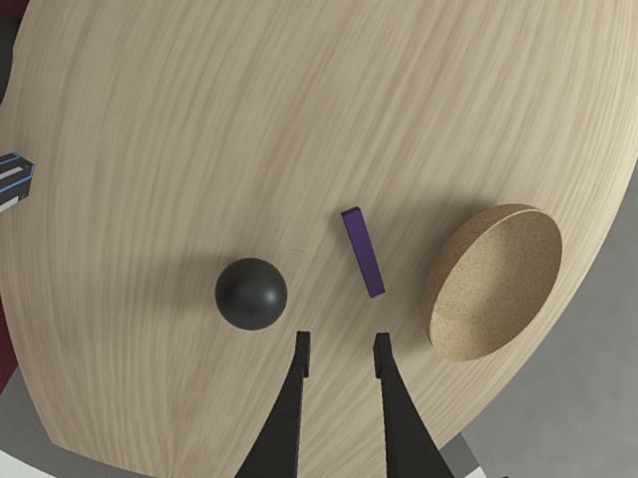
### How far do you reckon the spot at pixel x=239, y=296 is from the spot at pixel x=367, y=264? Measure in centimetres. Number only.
8.7

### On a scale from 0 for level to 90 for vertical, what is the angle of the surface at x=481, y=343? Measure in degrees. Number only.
76

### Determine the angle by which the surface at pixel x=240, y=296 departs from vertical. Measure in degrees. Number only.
55

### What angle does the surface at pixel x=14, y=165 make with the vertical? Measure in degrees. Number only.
0

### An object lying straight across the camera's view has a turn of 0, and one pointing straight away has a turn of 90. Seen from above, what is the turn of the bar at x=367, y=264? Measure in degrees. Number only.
70

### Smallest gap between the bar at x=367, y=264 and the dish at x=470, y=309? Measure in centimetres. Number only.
2.7

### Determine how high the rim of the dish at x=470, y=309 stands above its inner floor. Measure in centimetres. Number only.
3.6

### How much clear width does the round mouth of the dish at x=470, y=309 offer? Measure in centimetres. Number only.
13.4

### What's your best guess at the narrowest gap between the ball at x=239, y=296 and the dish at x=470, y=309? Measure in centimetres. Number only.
9.2

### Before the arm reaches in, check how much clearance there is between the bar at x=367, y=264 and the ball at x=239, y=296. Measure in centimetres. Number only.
4.8

